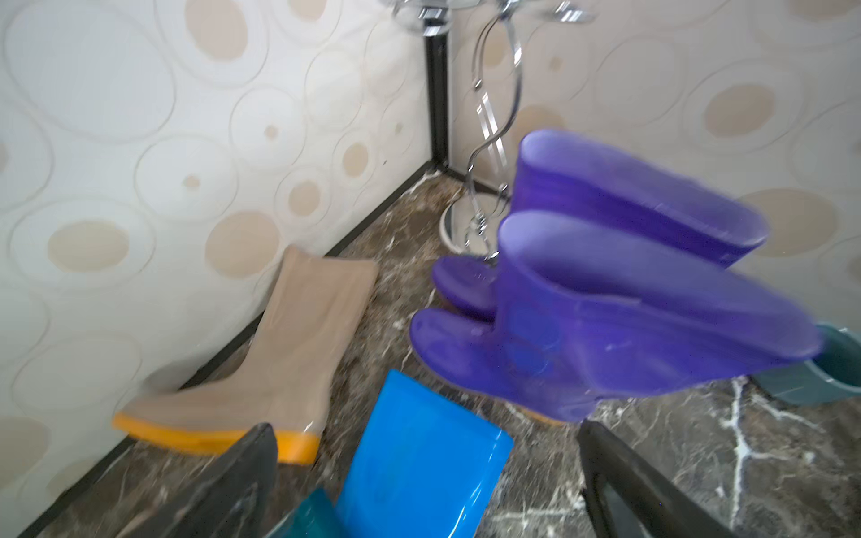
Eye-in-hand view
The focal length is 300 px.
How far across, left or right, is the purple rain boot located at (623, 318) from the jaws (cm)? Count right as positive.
11.3
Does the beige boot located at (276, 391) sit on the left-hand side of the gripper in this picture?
yes
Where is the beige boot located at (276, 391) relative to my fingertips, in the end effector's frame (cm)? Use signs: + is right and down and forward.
(-18.3, 20.3, 20.3)
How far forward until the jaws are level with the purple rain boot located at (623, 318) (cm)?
8.0
